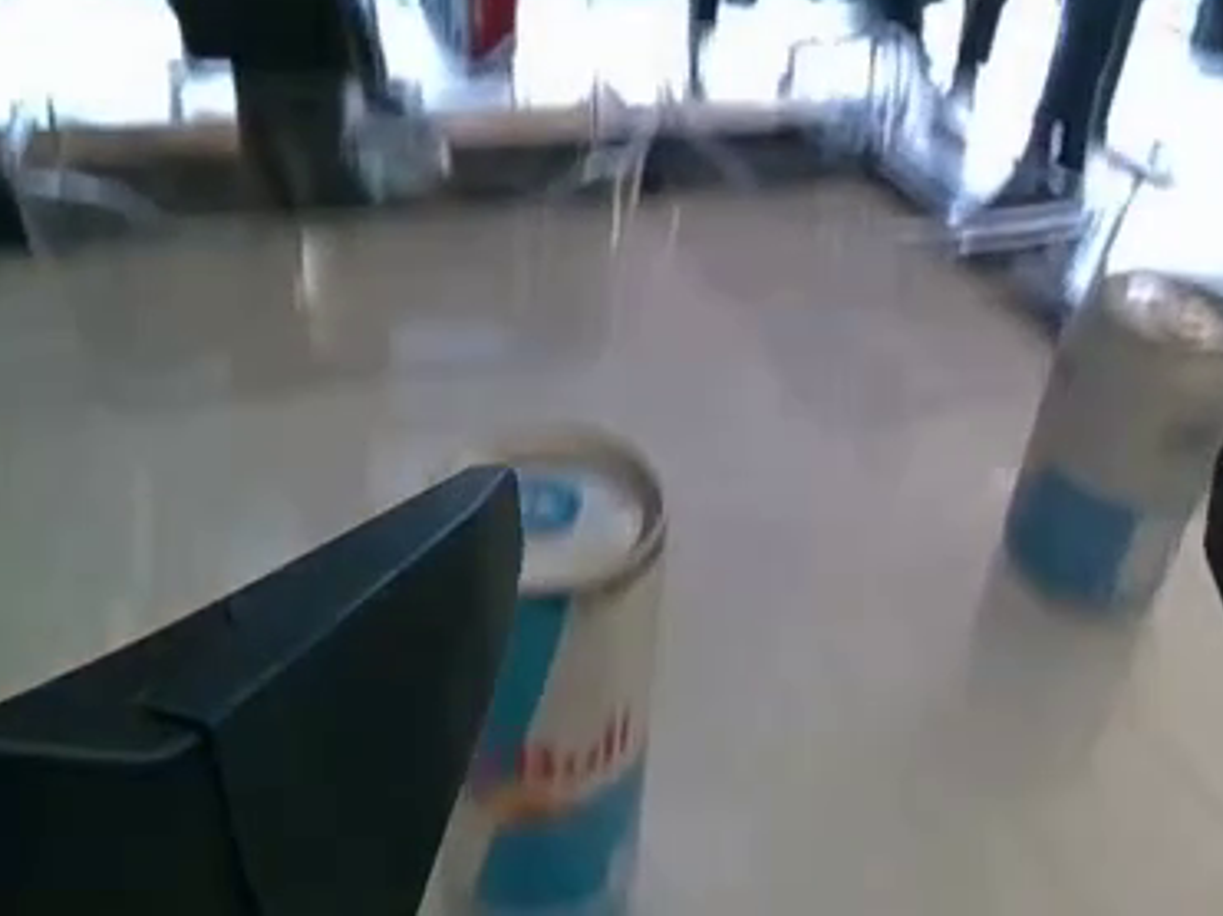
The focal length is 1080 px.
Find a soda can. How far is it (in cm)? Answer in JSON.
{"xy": [1148, 370], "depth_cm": 36.2}
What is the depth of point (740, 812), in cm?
33.3
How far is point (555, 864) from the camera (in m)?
0.26
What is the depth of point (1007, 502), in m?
0.48
